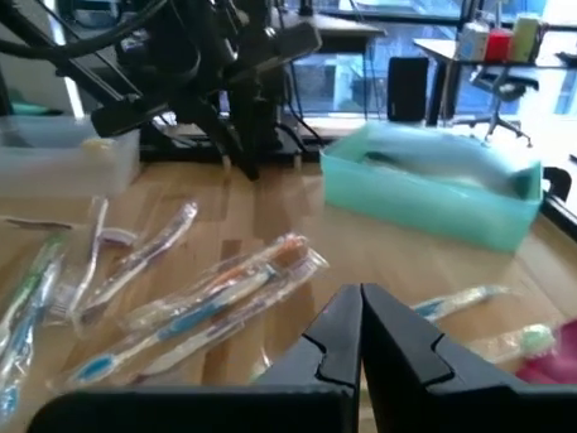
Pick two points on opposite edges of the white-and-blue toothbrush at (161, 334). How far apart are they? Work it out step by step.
Physical size ≈ 17.8 cm
Edge pixels: (67, 384), (274, 275)
Size in pixels = √((274 - 67)² + (384 - 275)²) = 234 px
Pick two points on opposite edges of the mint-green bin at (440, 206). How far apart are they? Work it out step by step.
Physical size ≈ 25.4 cm
Edge pixels: (324, 151), (539, 208)
Size in pixels = √((539 - 324)² + (208 - 151)²) = 222 px
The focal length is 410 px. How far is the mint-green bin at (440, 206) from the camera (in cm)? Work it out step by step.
Depth = focal length × physical size / size in pixels = 410 × 25.4 / 222 = 46.9 cm
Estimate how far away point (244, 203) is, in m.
0.516
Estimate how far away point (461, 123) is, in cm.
346.9
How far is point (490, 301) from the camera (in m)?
0.380
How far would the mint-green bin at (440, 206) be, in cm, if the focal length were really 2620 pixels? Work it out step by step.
Depth = focal length × physical size / size in pixels = 2620 × 25.4 / 222 = 299.8 cm
